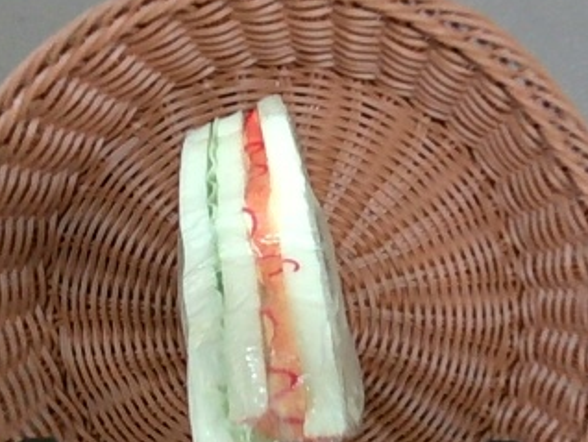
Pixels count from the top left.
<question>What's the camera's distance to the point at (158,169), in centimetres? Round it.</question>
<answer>approximately 33 centimeters</answer>
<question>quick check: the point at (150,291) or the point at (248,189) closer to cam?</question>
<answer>the point at (248,189)</answer>
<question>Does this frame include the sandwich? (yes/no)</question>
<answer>yes</answer>
